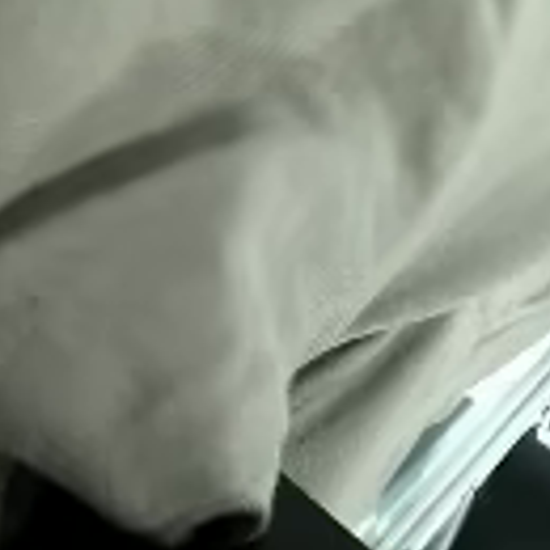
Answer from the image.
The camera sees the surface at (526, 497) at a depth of 30.3 in.
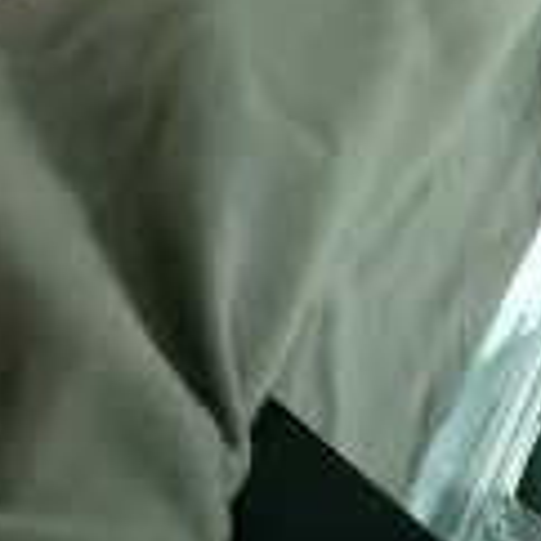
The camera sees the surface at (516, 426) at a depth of 29.4 in.
